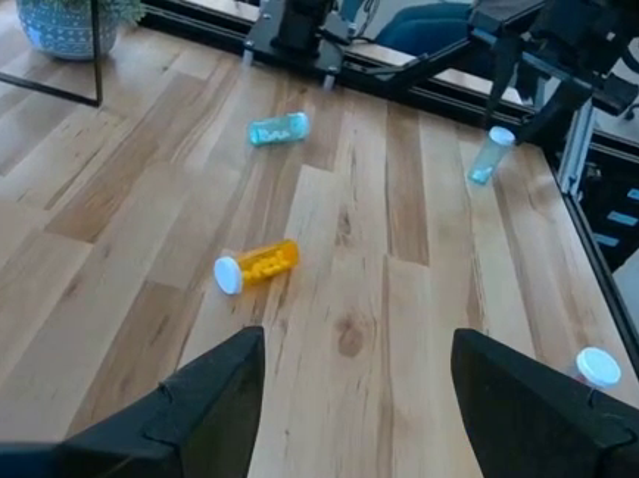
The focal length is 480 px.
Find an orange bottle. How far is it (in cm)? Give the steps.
Location: (243, 269)
Endpoints: (217, 279), (298, 256)
Apparent span = sqrt((298 - 217)**2 + (279 - 256)**2) = 84 px
Physical span ~ 6.6 cm
Depth = focal length * physical span / apparent span = 480 * 6.6 / 84 = 37.7 cm
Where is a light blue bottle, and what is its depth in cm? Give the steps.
Location: (280, 130)
Endpoints: (248, 133), (308, 124)
Apparent span = sqrt((308 - 248)**2 + (133 - 124)**2) = 61 px
Physical span ~ 6.5 cm
Depth = focal length * physical span / apparent span = 480 * 6.5 / 61 = 51.1 cm
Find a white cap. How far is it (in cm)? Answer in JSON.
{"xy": [597, 365], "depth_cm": 31.0}
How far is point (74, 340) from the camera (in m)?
0.294
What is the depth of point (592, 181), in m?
0.687
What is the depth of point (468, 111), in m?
0.648
